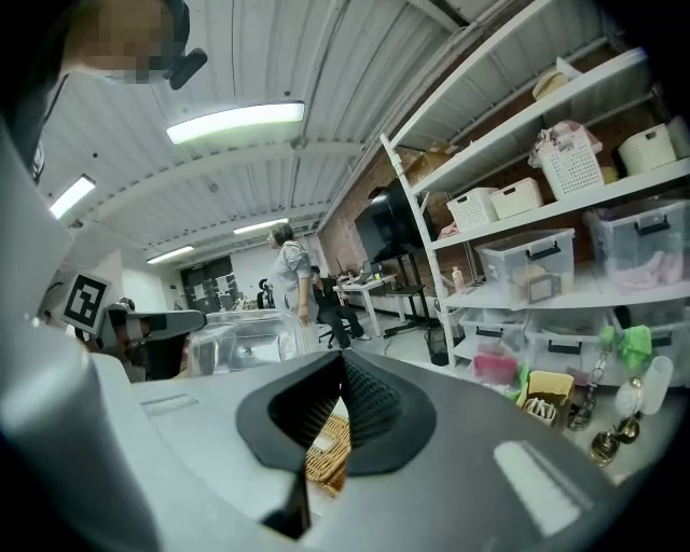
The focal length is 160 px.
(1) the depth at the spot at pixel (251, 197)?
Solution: About 267.6 centimeters.
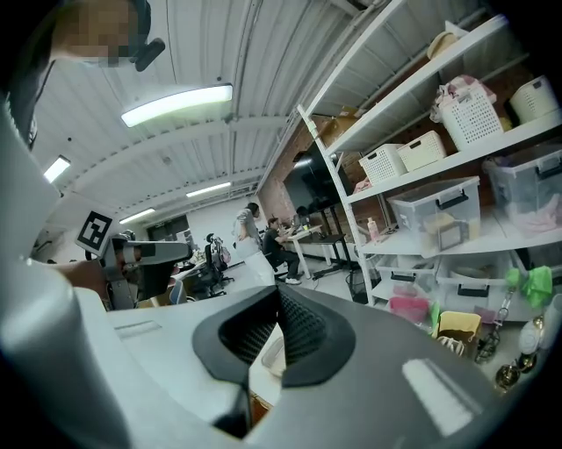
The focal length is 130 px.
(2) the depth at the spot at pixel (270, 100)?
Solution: About 168.0 centimeters.
